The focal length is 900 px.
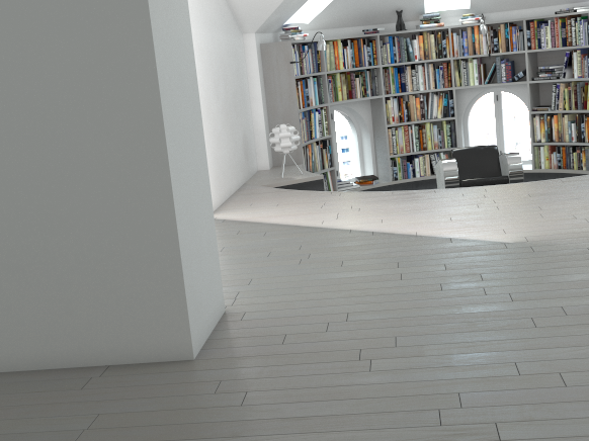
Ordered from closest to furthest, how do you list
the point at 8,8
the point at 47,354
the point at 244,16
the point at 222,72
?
the point at 8,8, the point at 47,354, the point at 222,72, the point at 244,16

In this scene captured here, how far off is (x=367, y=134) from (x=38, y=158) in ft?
27.3

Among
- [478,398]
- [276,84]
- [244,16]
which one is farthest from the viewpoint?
[276,84]

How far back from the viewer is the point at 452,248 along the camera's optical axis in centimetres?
524

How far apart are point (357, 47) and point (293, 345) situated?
25.6 ft

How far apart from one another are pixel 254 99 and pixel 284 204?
102 inches

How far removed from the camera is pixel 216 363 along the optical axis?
3.68 meters

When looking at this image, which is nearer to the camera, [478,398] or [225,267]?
[478,398]

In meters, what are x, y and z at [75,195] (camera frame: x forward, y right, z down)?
(3.68, -0.90, -0.10)

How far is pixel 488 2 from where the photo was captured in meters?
11.2

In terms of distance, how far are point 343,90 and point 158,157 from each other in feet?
25.1

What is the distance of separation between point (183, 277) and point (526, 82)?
27.3 ft

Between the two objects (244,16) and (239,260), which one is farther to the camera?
(244,16)

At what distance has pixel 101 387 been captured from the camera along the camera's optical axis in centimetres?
355

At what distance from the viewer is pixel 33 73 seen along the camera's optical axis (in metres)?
3.60

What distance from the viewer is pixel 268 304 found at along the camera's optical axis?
4.47m

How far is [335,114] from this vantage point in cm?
3181

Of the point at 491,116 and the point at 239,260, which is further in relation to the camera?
the point at 491,116

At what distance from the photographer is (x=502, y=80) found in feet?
36.8

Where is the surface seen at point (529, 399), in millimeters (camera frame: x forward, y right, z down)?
(2996, 786, 596)

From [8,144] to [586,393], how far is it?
7.92 feet

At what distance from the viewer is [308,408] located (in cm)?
312

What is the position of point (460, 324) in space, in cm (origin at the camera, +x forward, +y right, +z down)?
(385, 71, 44)
